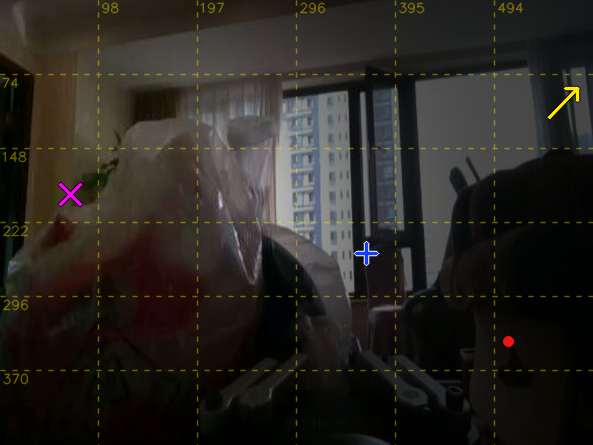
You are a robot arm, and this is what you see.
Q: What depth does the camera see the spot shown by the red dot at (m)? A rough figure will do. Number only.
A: 1.3
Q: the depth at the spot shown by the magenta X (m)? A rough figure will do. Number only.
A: 3.1
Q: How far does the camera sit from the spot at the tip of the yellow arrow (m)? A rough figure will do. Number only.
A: 3.4
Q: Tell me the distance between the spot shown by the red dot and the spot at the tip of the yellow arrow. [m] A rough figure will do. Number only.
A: 3.1
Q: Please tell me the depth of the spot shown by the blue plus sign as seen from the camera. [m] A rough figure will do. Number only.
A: 3.6
